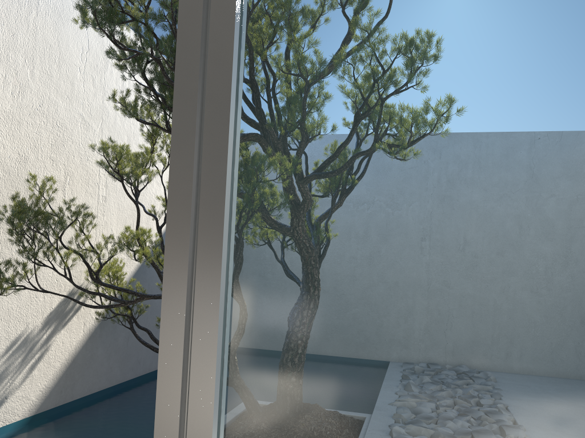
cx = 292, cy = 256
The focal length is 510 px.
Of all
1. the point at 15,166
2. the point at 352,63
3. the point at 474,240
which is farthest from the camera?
the point at 15,166

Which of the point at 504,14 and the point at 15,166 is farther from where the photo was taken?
the point at 15,166

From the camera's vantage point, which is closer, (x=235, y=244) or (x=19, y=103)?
(x=235, y=244)

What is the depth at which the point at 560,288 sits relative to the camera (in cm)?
29

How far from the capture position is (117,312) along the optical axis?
11.9 ft

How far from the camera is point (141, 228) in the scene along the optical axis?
2.98 m

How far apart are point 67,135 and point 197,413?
368cm

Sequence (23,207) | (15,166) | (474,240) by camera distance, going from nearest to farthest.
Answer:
1. (474,240)
2. (23,207)
3. (15,166)

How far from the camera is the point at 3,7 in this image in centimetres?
297

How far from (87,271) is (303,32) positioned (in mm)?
3429

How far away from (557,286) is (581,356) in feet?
0.14

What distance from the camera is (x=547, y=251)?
296 millimetres

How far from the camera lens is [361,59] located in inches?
12.8

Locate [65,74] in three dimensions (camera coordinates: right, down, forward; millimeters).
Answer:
(-1572, -1256, 3507)

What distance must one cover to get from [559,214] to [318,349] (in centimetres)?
17

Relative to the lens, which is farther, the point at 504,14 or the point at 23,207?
the point at 23,207

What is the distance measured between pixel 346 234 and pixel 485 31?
0.49 ft

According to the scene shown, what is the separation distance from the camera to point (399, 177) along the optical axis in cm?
32

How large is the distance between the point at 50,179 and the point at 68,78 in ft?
3.22

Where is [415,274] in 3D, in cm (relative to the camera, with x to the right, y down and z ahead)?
(8, 1, 31)

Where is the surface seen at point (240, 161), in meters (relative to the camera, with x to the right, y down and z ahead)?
(-0.04, -0.06, 0.34)

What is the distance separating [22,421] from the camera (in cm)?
326

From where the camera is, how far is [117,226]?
4188 millimetres
